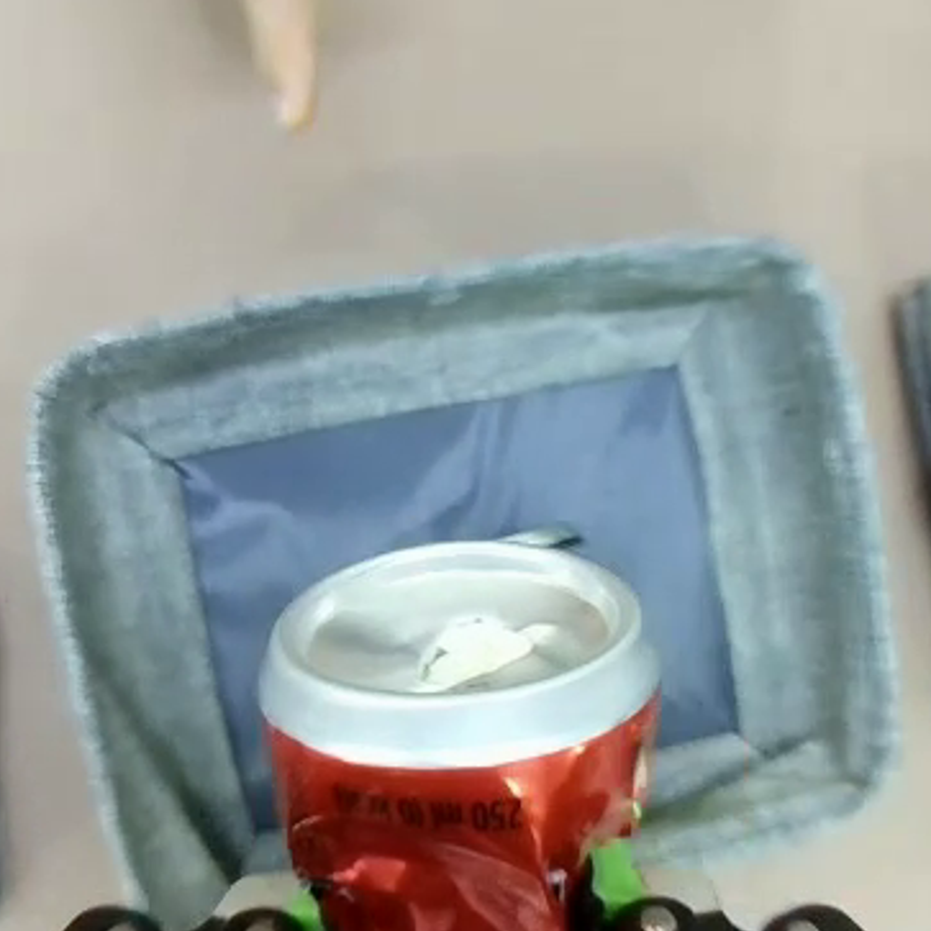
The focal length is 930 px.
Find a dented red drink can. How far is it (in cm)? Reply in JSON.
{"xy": [457, 691], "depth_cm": 10.4}
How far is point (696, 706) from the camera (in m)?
0.38
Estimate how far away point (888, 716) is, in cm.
31.7
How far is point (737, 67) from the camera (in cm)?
38.5
